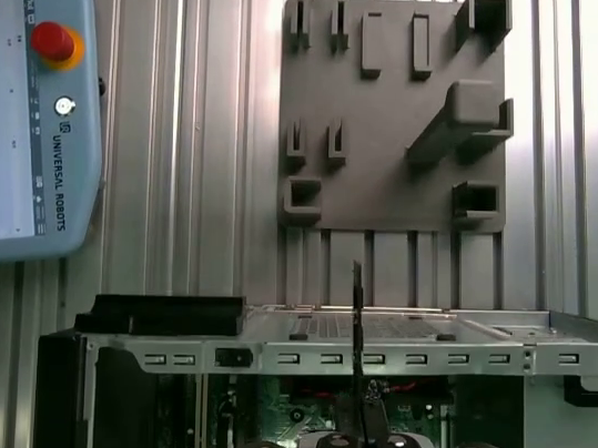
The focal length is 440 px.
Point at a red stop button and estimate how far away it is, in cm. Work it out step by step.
Position in the image: (52, 42)
Opposite edges: (39, 55), (64, 30)
Apparent size = √((64 - 39)² + (55 - 30)²) = 35 px
Real size ≈ 2.8 cm
Distance from the camera = focal length · real size / apparent size = 440 · 2.8 / 35 = 35.2 cm
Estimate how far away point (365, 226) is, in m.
0.398
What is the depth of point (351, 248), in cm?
40.2
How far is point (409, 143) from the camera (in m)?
0.402
